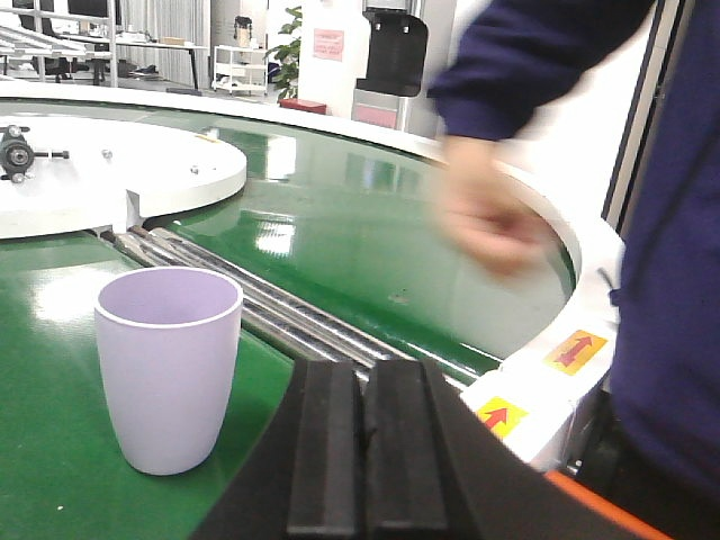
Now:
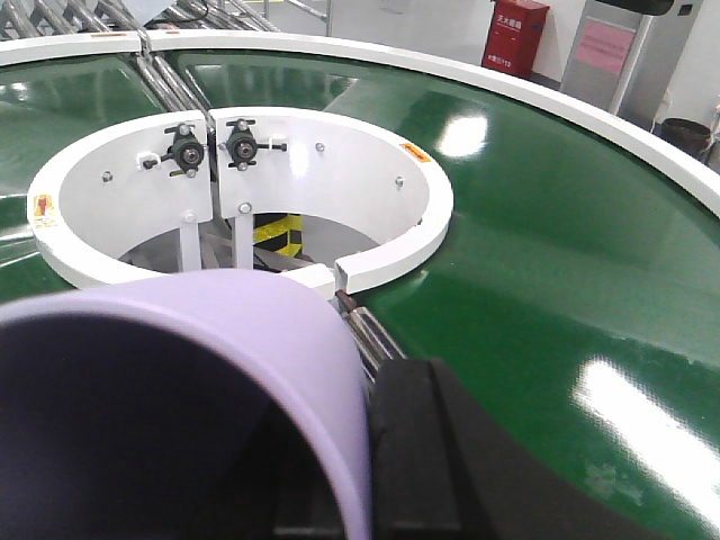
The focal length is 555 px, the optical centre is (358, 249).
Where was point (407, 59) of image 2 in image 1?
[194, 102]
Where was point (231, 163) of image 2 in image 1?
[3, 175]
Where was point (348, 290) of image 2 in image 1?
[142, 213]
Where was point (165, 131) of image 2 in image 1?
out of view
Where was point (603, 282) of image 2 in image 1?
[388, 206]
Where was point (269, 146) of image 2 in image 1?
[48, 154]
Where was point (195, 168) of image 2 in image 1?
out of view
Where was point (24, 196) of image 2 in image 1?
out of view
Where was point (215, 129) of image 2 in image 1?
out of view
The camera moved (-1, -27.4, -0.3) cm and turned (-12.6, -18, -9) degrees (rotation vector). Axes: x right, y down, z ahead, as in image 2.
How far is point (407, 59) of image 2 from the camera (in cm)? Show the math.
Match in image 1: (194, 102)
Lens distortion: small
With the camera's turn undone = (194, 102) rotated by (12.6, 18, 9) degrees = (403, -43)
Shift in y = -43 - 59 = -102 px
Pixels from centre = -43 - 249 = -292 px
Depth = (focal length × move down - pixels from centre × move ahead) / shift = (555 × (-27.4) - (-292) × (-0.3)) / (-102) = (-15207 - 87.6) / (-102) = -15294.6 / (-102) = 149.9 cm
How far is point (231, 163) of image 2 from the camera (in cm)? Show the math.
Match in image 1: (3, 175)
Lens distortion: small
With the camera's turn undone = (3, 175) rotated by (12.6, 18, 9) degrees = (223, 24)
Shift in y = 24 - 163 = -139 px
Pixels from centre = 24 - 249 = -225 px
Depth = (focal length × move down - pixels from centre × move ahead) / shift = (555 × (-27.4) - (-225) × (-0.3)) / (-139) = (-15207 - 67.5) / (-139) = -15274.5 / (-139) = 109.9 cm
